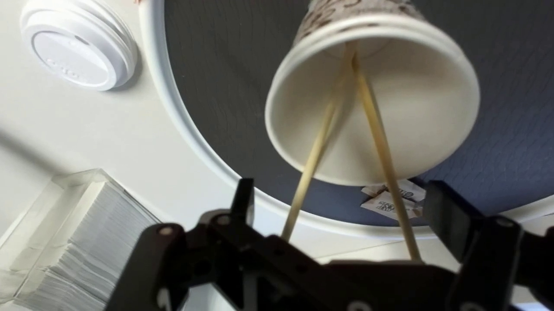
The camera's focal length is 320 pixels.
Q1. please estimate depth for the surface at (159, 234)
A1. ~104mm

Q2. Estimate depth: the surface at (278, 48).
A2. ~248mm

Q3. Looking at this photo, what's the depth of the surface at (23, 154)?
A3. ~434mm

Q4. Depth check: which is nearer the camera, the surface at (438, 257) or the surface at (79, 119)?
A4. the surface at (79, 119)

